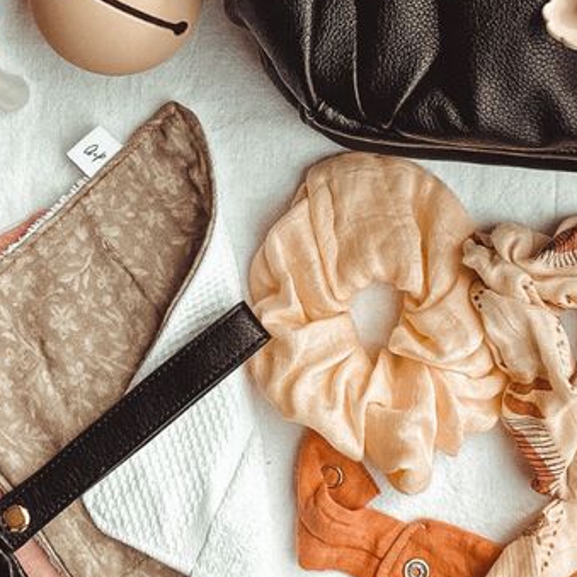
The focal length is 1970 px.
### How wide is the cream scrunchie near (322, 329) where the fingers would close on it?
3.6 inches.

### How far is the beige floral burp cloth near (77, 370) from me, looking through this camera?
31.7 inches.

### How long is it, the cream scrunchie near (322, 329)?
5.4 inches.

